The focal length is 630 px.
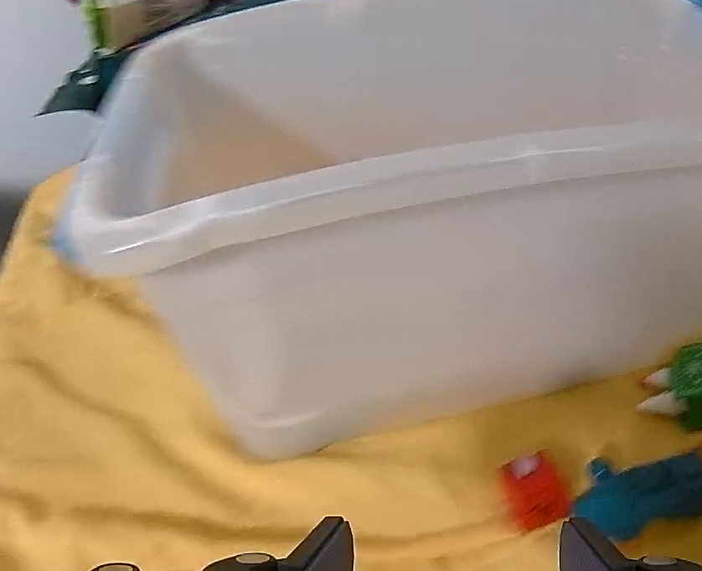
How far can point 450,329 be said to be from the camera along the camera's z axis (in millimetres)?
220

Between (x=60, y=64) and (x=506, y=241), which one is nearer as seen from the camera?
(x=506, y=241)

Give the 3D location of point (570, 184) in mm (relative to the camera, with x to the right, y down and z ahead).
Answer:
(64, -31, 178)

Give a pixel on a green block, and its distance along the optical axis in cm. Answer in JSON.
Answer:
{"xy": [695, 386], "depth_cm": 22.9}

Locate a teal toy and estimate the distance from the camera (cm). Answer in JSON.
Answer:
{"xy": [649, 495], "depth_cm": 20.3}

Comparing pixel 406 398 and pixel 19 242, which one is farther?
pixel 19 242

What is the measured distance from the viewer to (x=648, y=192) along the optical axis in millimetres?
185

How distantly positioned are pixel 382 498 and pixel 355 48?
0.719 feet

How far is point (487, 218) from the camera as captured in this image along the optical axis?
0.603 ft

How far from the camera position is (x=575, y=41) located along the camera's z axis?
315 mm

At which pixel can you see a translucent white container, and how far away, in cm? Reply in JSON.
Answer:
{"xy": [456, 163], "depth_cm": 16.0}

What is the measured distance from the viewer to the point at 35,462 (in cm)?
27.0

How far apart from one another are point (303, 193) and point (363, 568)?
5.55 inches

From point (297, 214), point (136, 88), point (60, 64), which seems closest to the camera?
point (297, 214)

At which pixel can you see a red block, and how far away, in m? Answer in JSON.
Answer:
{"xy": [534, 488], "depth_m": 0.210}

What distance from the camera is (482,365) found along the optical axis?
0.787 ft

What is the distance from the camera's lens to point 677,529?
20.3cm

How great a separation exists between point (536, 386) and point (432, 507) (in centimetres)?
7.1

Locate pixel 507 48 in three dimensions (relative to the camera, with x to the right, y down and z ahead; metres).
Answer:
(0.079, -0.131, 0.317)

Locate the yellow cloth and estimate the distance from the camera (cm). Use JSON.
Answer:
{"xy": [121, 465], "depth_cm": 26.9}

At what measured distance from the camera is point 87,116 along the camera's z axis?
29.22 inches

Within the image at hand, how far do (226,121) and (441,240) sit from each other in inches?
7.01
